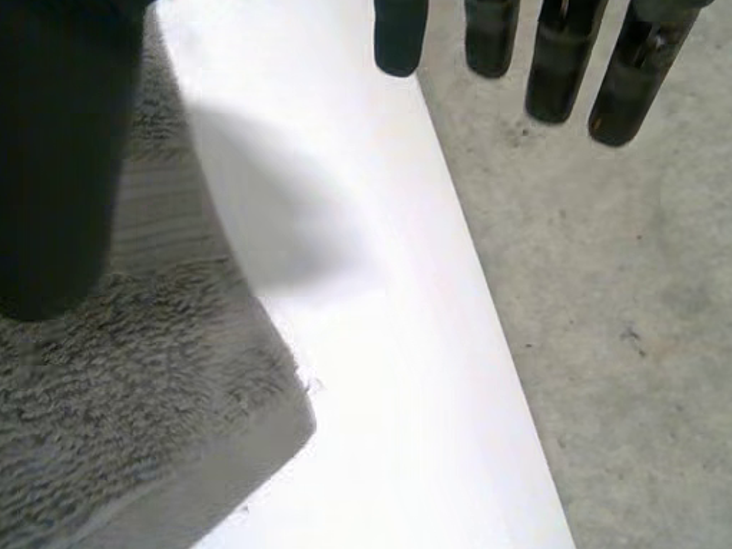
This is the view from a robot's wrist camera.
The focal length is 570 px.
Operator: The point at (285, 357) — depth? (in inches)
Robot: 8.3 inches
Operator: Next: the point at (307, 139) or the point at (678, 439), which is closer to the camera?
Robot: the point at (307, 139)
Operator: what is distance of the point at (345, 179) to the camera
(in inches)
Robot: 12.1 inches
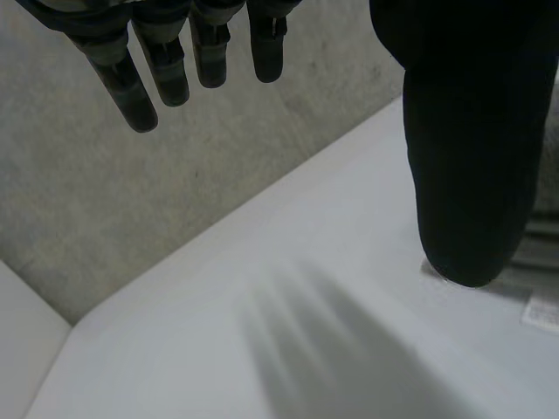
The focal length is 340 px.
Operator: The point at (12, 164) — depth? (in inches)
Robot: 22.3 inches
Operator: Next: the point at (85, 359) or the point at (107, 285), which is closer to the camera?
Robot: the point at (85, 359)
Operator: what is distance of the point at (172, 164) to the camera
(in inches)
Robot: 25.1 inches
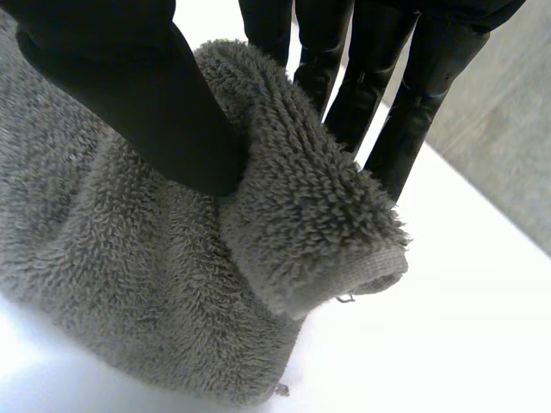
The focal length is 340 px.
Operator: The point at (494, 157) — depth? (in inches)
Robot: 23.4 inches
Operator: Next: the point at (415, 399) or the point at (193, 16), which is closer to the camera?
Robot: the point at (415, 399)
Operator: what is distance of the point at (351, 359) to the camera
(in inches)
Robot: 8.0 inches
